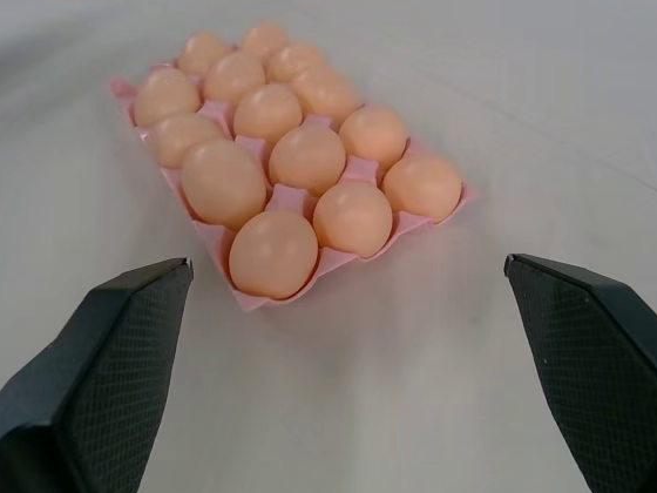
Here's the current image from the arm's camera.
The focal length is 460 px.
the point at (600, 430) depth value (inches) ... 2.8
dist the point at (600, 430) to the point at (381, 201) (inches) ... 6.5
the point at (284, 135) camera range (inches) ... 10.3
camera distance difference the point at (405, 135) vs the point at (148, 439) (inches) ... 7.6
distance the point at (148, 439) to the point at (374, 444) (inches) ... 5.1
